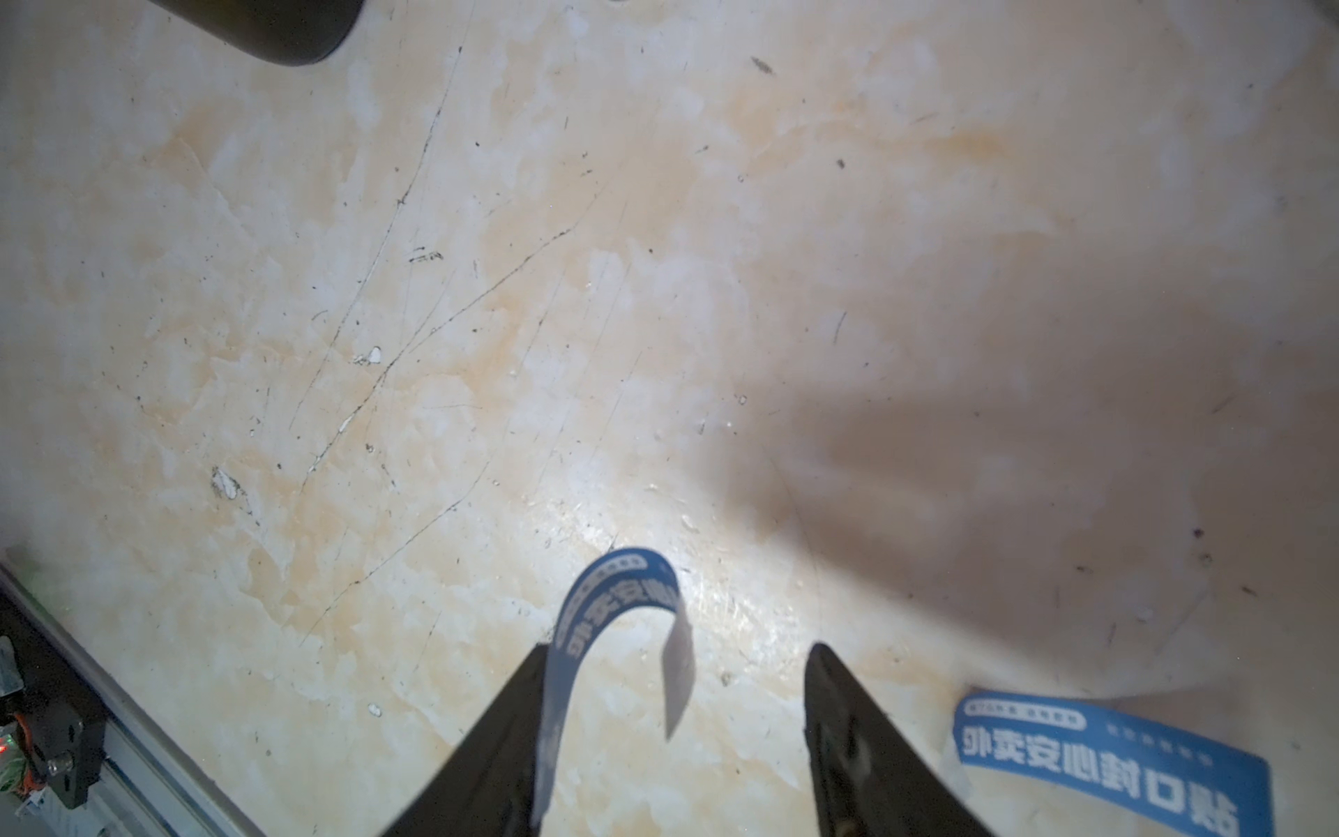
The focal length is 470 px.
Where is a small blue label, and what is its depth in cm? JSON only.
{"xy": [1146, 765], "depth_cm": 11.0}
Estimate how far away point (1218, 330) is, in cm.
10.4
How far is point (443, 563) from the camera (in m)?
0.186
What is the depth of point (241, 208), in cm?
21.3
